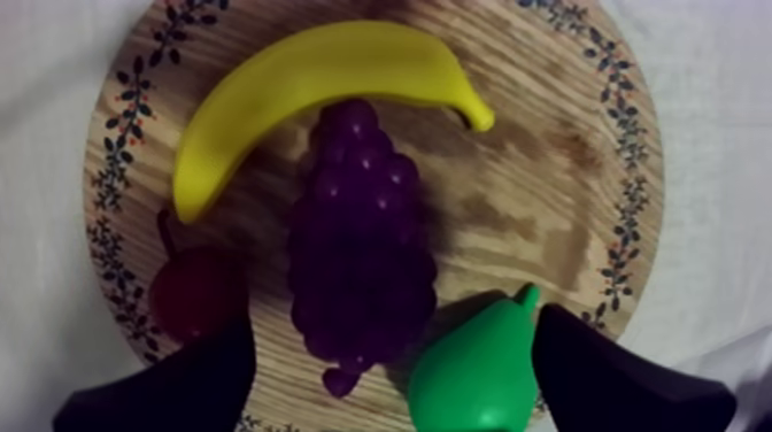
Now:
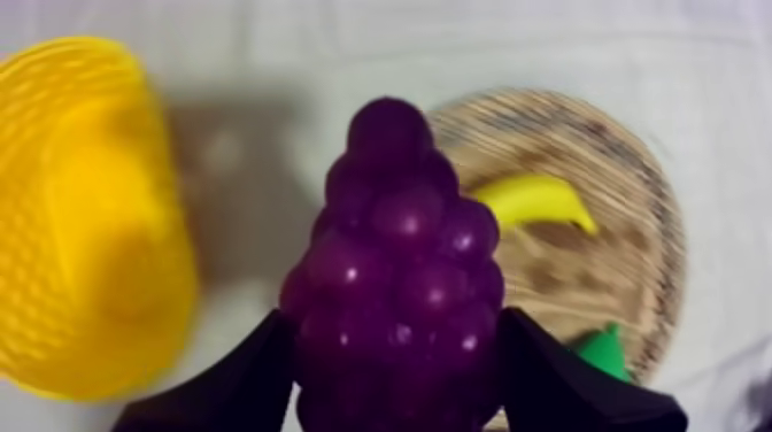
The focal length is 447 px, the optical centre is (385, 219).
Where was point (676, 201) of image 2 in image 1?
[651, 100]
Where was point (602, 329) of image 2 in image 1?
[510, 294]
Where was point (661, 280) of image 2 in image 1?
[618, 225]
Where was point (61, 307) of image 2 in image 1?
out of view
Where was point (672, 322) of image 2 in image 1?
[632, 292]
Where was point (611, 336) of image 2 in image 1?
[522, 307]
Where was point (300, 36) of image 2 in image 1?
out of view
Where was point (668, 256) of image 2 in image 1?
[634, 188]
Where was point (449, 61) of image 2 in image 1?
out of view
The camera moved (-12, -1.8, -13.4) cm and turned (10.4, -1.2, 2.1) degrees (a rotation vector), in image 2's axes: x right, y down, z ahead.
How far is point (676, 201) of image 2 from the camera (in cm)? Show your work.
Same point in image 1: (651, 100)
Lens distortion: too large to triangulate
Estimated depth: about 35.2 cm
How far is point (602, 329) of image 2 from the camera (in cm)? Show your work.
Same point in image 1: (510, 294)
Lens distortion: too large to triangulate
Estimated depth: about 36.4 cm
